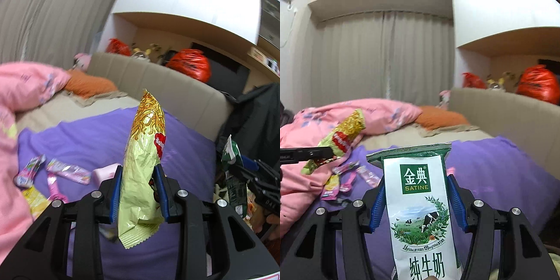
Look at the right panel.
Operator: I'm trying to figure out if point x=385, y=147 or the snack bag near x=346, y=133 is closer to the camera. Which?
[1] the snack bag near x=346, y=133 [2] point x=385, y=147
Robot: [1] the snack bag near x=346, y=133
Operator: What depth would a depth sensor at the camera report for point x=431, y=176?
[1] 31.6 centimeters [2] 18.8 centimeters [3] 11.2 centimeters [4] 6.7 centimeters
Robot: [3] 11.2 centimeters
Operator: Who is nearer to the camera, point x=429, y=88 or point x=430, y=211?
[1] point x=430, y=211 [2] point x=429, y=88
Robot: [1] point x=430, y=211
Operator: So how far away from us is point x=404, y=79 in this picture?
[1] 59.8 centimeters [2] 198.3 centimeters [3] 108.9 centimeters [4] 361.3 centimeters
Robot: [2] 198.3 centimeters
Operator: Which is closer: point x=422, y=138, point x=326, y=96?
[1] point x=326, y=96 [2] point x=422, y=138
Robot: [2] point x=422, y=138
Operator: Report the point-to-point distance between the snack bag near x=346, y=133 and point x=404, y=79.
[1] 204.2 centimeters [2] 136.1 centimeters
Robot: [1] 204.2 centimeters
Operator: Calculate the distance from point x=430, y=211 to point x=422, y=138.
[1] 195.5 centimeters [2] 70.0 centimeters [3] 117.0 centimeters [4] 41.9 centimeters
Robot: [2] 70.0 centimeters
